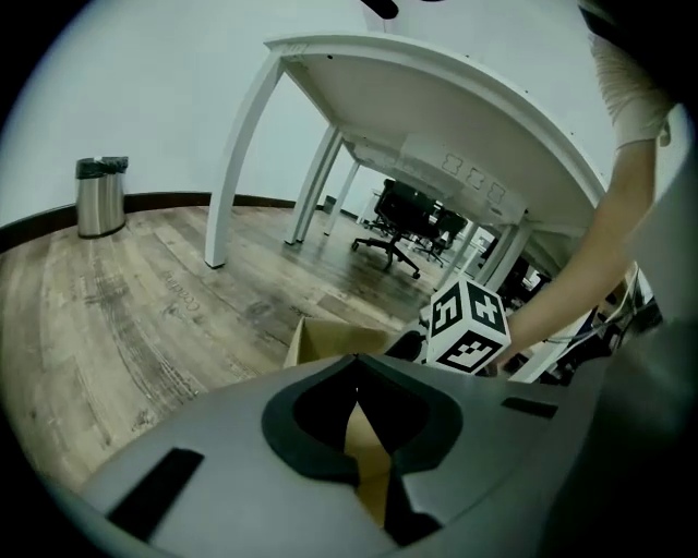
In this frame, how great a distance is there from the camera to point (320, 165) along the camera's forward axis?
2.404 feet

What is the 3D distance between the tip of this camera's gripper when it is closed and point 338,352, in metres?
0.206

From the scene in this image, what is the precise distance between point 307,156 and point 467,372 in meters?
2.124

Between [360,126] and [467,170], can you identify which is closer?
[467,170]

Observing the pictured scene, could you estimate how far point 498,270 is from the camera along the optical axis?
0.734m

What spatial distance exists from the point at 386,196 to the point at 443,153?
2.778 feet

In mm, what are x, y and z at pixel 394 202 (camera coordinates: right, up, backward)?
(377, 660, -1347)

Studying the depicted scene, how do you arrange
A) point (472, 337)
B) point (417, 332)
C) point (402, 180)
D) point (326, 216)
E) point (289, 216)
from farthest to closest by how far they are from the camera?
point (326, 216) > point (289, 216) > point (402, 180) > point (417, 332) > point (472, 337)

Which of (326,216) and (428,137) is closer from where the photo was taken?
(428,137)

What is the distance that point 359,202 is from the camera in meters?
3.372

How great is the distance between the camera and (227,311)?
0.368 meters

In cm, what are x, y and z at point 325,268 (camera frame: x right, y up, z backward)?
(-13.5, 4.4, -84.8)

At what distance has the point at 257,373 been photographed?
0.931 feet

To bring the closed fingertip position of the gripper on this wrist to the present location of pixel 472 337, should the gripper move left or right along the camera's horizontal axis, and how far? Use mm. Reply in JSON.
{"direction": "right", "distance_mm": 100}

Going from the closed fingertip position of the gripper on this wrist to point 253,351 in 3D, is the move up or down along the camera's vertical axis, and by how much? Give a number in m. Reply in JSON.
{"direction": "down", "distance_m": 0.115}

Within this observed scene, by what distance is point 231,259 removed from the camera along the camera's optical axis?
1.805 ft

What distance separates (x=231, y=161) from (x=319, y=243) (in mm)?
825

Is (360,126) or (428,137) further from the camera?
(360,126)

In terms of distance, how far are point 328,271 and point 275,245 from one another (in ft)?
1.047

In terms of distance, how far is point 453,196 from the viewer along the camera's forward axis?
798mm

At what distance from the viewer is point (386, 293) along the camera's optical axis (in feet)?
2.986

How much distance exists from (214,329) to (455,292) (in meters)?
0.467

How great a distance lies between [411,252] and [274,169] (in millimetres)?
2446

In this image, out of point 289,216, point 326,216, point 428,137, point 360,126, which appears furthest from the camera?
point 326,216

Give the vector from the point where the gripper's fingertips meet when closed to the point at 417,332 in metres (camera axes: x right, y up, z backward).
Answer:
(0.096, -0.035, -0.131)

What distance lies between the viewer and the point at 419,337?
0.240m

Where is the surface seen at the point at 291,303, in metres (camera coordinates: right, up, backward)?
(-0.195, -0.087, -0.515)
